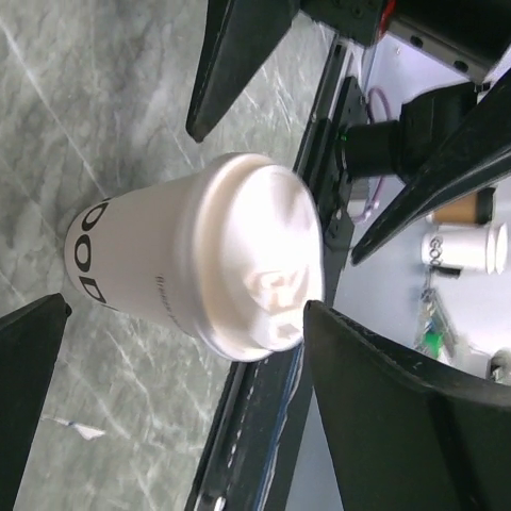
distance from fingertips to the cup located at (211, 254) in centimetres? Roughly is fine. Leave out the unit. 2
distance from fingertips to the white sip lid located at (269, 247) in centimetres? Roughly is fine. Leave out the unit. 5
